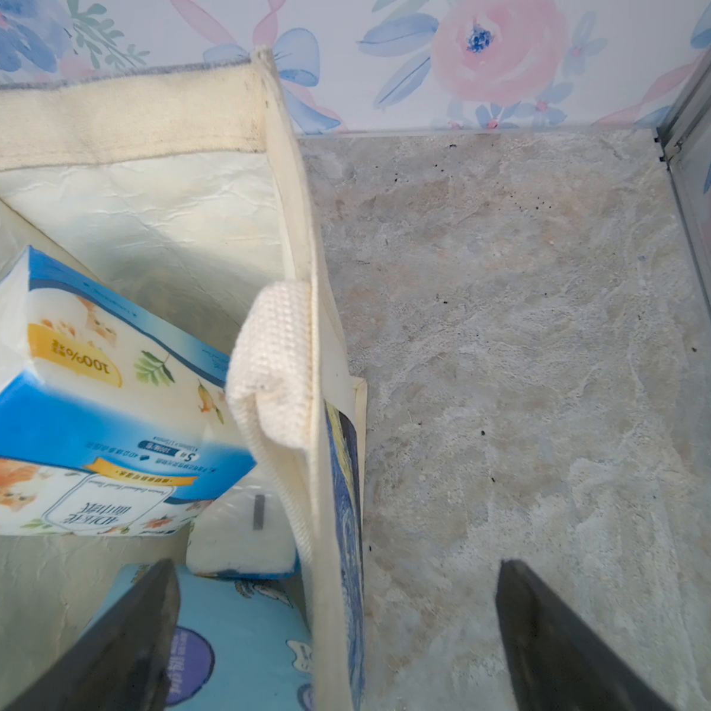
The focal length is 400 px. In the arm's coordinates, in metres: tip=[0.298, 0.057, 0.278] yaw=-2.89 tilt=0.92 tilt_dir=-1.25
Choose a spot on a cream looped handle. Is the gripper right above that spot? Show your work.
Cream looped handle: at (278, 368)
Going straight down, the gripper lands at: (377, 568)
Error right in the image ≈ -0.016 m
Error up in the image ≈ 0.045 m
Image right, in the arm's axes = (cos(yaw), sin(yaw)) = (cos(-2.89), sin(-2.89)) = (-0.969, -0.249)
Image up, in the arm's axes = (-sin(yaw), cos(yaw)) = (0.249, -0.969)
Move = error right · image right + error up · image up = -0.016 · (-0.969, -0.249) + 0.045 · (0.249, -0.969) = (0.027, -0.040) m
Goal = tip + move = (0.298, 0.057) + (0.027, -0.040) = (0.325, 0.017) m
Length of the move = √(0.027² + (-0.040)²) = 0.048 m
Lined up (within 0.02 m)? 0.048 ≥ 0.02, so no
